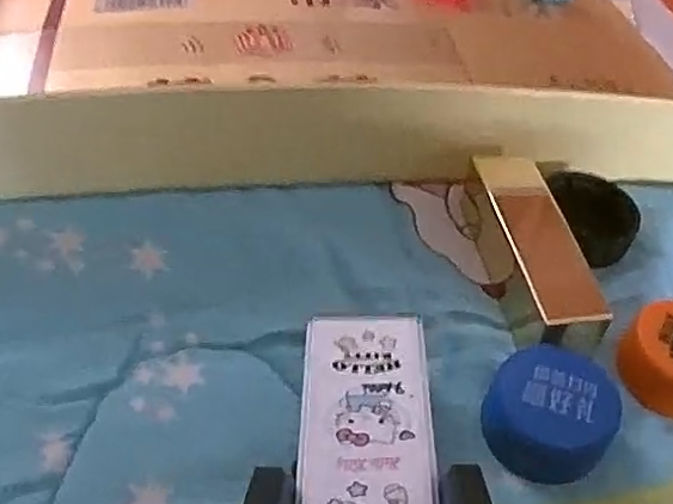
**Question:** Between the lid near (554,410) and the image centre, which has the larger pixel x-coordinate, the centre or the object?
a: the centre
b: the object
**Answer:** b

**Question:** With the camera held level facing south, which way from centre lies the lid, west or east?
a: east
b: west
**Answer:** b

